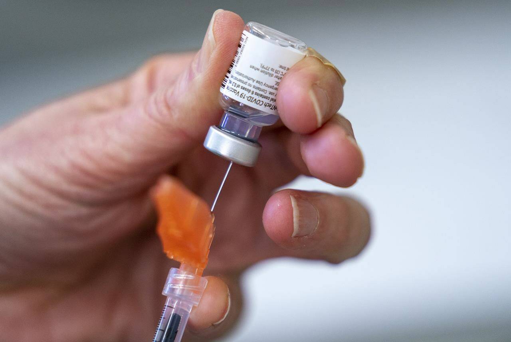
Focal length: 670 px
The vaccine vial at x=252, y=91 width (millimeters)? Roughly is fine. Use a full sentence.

From the image, the width of the vaccine vial at x=252, y=91 is estimated at 13 mm.

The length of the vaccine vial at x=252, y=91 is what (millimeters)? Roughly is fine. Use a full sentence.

Tip to tip, the vaccine vial at x=252, y=91 measures about 33 mm.

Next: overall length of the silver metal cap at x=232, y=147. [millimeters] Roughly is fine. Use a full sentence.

From one end to the other, the silver metal cap at x=232, y=147 is roughly 13 mm.

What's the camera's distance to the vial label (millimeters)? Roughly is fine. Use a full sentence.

From the viewpoint of this photo, the vial label is 156 mm away.

